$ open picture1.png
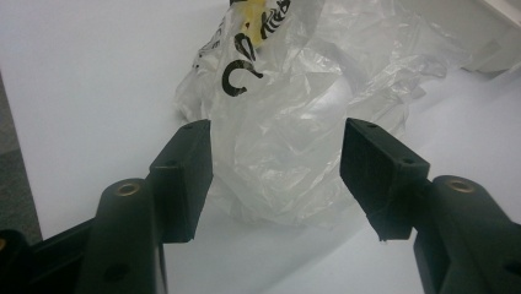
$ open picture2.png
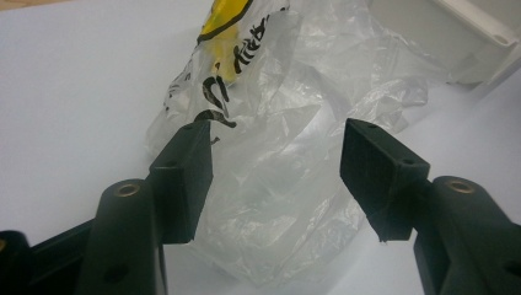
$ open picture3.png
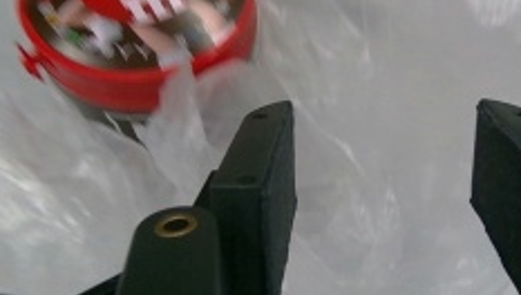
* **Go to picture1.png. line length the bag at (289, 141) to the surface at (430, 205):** 13.1 centimetres
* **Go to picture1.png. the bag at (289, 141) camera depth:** 19.7 centimetres
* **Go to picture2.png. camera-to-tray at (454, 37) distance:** 32.5 centimetres
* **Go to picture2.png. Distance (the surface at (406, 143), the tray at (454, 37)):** 15.2 centimetres
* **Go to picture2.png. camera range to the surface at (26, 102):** 23.5 centimetres
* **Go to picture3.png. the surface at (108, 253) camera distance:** 18.3 centimetres
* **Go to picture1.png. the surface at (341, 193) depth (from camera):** 18.3 centimetres
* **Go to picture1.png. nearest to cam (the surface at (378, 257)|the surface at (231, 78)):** The surface at (231, 78)
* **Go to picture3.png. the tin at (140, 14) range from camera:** 13.4 centimetres
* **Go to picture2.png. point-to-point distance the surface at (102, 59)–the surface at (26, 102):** 7.9 centimetres
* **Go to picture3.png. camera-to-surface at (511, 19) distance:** 23.4 centimetres
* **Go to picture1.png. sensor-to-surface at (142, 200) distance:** 7.0 centimetres
